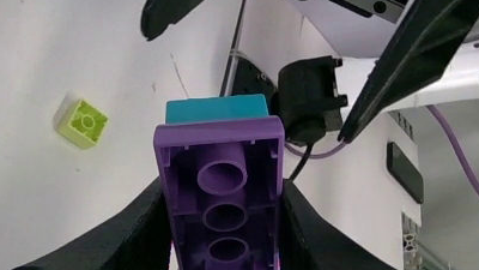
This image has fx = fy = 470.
<question>Dragging both straight at the camera, does the lime green brick seen at x=83, y=124 reach it after the purple brick seen at x=218, y=166? Return JSON.</question>
<answer>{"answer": "yes"}</answer>
<question>To get the lime green brick seen at x=83, y=124 sharp after focusing on the purple brick seen at x=218, y=166, would the focus have to move farther out? Return JSON.</question>
<answer>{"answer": "yes"}</answer>
<question>Going to the lime green brick seen at x=83, y=124 after the purple brick seen at x=218, y=166, would the gripper head left or right? Return JSON.</question>
<answer>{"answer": "left"}</answer>
<question>Would it be wrong to deny that the purple brick seen at x=218, y=166 is to the left of the lime green brick seen at x=83, y=124, from the camera's perspective? Return JSON.</question>
<answer>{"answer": "no"}</answer>
<question>If the photo were rotated 90 degrees clockwise, which would be further right: the purple brick seen at x=218, y=166 or the lime green brick seen at x=83, y=124? Return JSON.</question>
<answer>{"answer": "the lime green brick"}</answer>
